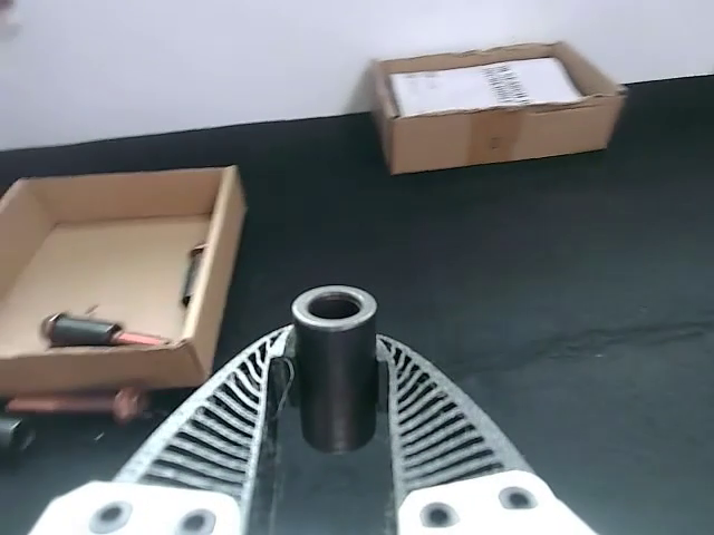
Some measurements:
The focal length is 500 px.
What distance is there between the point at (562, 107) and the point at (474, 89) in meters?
0.078 meters
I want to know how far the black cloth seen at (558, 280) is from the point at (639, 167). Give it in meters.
0.156 meters
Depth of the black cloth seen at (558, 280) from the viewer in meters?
0.322 meters
